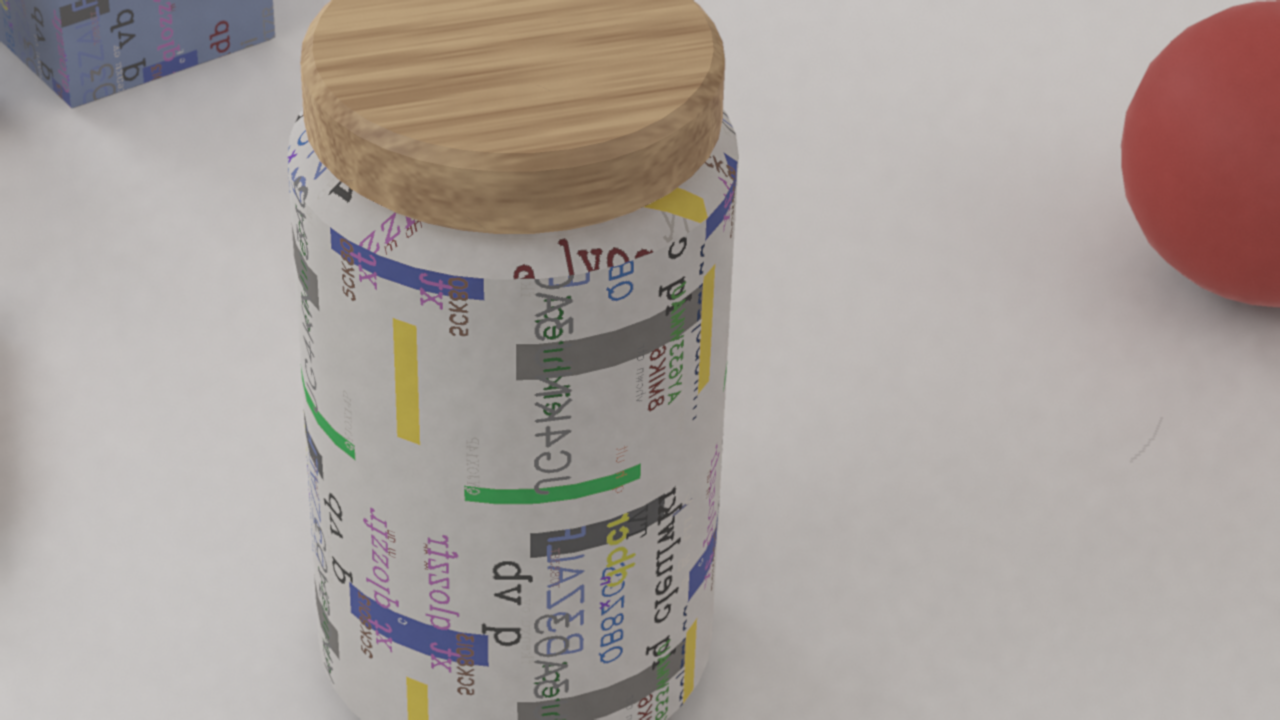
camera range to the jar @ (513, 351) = 43.7 cm
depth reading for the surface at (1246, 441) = 58.2 cm
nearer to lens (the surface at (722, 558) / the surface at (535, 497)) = The surface at (535, 497)
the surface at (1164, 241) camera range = 60.3 cm
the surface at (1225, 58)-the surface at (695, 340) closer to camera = The surface at (695, 340)
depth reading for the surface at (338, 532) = 48.0 cm
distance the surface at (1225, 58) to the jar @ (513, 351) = 21.8 cm
